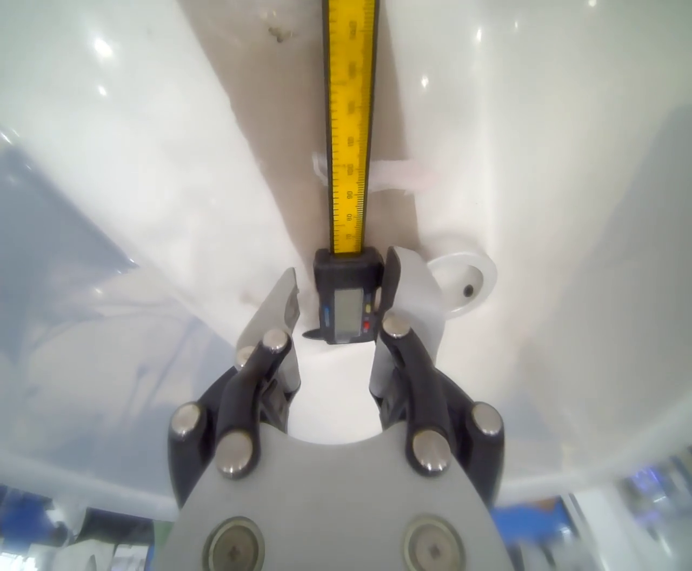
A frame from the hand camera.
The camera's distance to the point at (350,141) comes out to 90 mm.
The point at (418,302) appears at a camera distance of 94 mm.
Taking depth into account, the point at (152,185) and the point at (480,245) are 159 mm apart.
